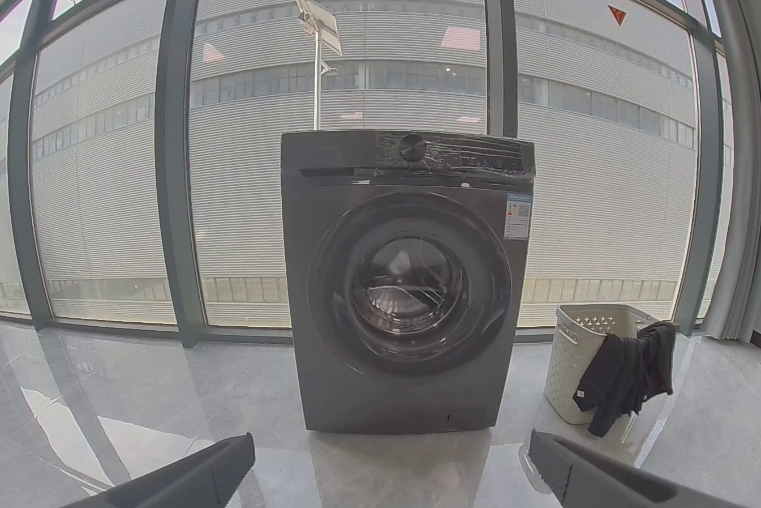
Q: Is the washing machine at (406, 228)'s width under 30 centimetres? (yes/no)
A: no
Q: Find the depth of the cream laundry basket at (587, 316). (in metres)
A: about 0.970 metres
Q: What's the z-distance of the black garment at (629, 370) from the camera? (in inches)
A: about 27.2 inches
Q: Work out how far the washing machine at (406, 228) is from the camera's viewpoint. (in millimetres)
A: about 627 millimetres
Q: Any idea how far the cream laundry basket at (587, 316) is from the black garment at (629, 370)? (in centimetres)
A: about 31.4 centimetres
